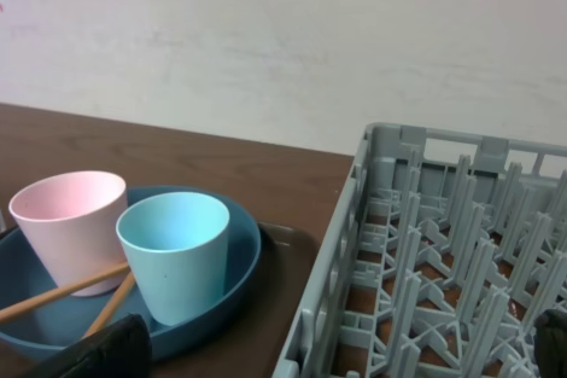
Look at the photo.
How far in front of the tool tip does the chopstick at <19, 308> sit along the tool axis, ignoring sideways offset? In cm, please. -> 12.3 cm
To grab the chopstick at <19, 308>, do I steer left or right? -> Left
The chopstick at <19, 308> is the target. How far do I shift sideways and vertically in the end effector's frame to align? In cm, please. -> 20.0 cm to the left, 9.2 cm down
